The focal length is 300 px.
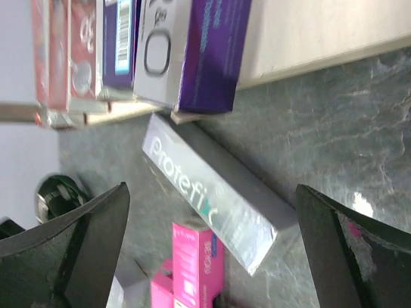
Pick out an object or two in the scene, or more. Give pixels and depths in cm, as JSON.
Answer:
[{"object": "silver carton", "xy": [210, 188], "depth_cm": 23.3}]

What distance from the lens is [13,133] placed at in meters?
0.641

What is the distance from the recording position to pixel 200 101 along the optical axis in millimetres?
156

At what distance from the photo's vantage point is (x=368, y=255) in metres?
0.079

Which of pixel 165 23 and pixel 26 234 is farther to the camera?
pixel 165 23

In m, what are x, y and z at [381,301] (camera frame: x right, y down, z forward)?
(0.044, 0.037, 0.072)

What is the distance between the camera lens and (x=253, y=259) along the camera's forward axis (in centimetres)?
20.6

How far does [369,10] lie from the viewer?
4.61 inches

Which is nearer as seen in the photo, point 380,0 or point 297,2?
point 380,0

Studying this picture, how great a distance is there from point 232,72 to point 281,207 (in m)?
0.107

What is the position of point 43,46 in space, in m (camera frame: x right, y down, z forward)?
(-0.176, -0.117, 0.324)

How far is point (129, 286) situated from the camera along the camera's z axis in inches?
14.53

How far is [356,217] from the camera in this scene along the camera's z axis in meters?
0.098

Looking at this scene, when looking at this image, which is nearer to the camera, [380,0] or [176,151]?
[380,0]

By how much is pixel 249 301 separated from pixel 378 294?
0.684 feet

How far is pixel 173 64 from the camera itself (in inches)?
5.88

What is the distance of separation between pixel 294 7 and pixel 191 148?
0.138 metres

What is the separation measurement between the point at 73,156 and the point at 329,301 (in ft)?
1.824
